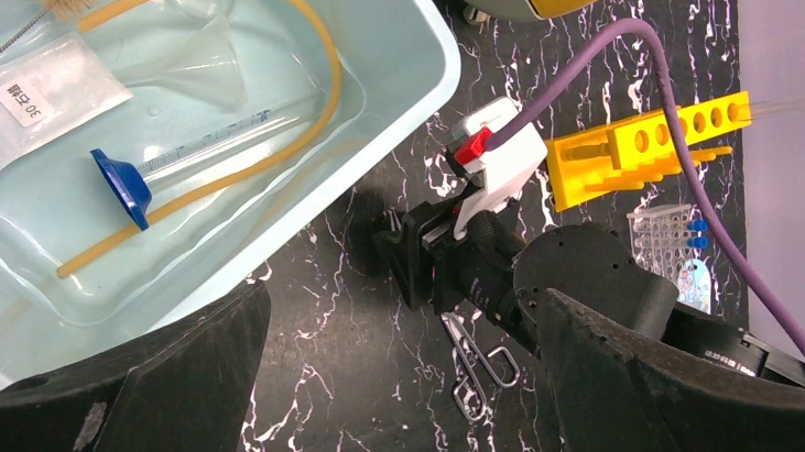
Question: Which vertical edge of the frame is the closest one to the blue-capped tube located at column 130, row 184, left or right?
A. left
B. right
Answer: A.

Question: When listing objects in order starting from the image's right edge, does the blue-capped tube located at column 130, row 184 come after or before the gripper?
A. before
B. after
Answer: B.

